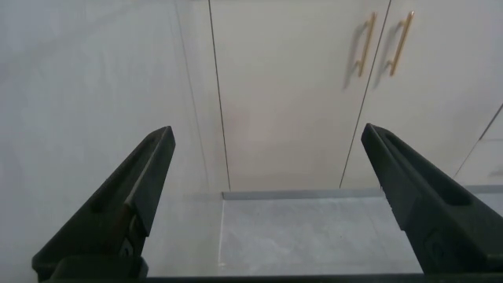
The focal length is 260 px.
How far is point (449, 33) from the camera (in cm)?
59.1
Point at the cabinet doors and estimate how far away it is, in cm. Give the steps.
Pixel: (291, 93)
Edge pixels: (220, 95), (361, 95)
Apparent span = 361 - 220 = 141 px
Real span ≈ 37.7 cm
Depth = focal length × real span / apparent span = 260 × 37.7 / 141 = 69.5 cm
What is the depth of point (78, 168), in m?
0.183
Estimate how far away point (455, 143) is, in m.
0.799
